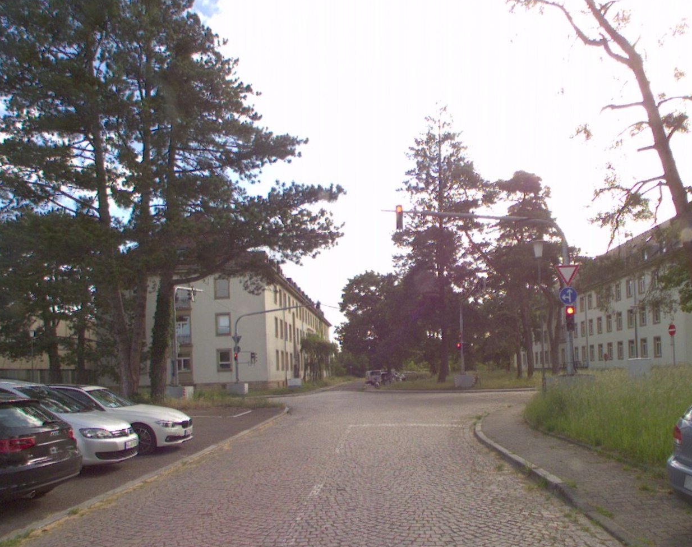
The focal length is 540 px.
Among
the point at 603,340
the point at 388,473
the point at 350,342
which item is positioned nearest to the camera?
the point at 388,473

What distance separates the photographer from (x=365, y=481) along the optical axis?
23.9 ft

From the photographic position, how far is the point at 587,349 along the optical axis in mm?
74758

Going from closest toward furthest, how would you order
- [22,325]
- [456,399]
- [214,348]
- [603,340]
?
[456,399], [22,325], [214,348], [603,340]

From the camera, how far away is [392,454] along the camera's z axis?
32.2 ft

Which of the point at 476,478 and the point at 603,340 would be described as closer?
the point at 476,478

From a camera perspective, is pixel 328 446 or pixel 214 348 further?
pixel 214 348

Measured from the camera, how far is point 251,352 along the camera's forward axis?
43085 mm

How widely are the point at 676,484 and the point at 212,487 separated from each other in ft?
19.1

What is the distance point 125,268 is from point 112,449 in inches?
491

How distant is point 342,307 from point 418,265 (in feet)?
62.3

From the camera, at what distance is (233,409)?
77.2 ft

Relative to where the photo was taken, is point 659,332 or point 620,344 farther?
point 620,344

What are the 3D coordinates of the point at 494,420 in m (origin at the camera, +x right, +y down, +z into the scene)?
(4.22, 4.06, 14.74)

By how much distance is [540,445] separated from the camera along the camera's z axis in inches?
377

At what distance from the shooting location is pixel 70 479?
7015 mm

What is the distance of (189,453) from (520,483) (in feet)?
24.0

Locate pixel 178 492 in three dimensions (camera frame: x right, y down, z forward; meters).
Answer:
(-2.32, 2.98, 7.23)

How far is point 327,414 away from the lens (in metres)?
20.2

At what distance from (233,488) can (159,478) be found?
7.88ft

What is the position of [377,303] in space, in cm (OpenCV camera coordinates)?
(352, 335, 6051)

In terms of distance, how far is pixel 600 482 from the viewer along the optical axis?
20.8 ft

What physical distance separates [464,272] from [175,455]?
3286 cm
